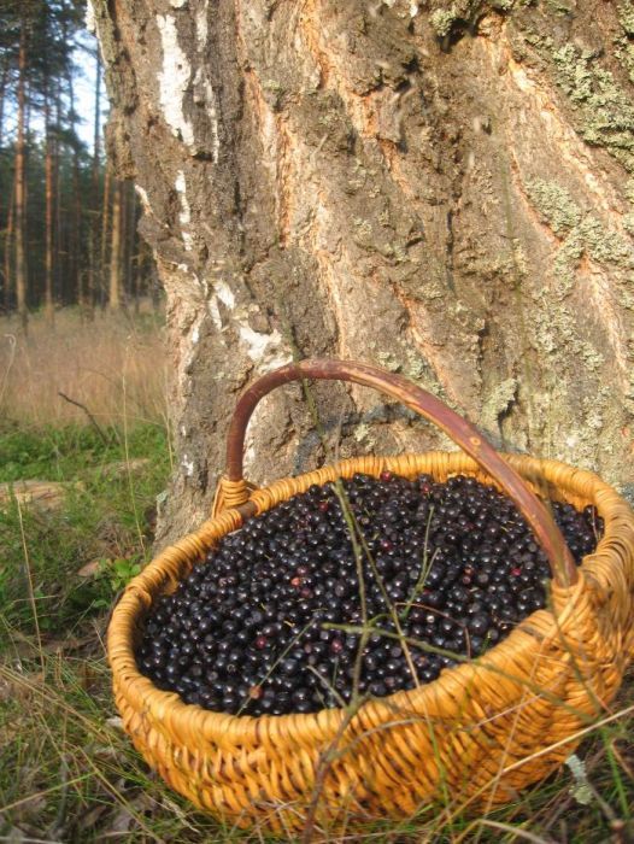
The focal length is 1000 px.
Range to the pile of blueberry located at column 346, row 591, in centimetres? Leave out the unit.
79.8

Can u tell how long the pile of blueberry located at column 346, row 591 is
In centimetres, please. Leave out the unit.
38.3

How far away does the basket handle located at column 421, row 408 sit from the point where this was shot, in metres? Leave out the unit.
0.757

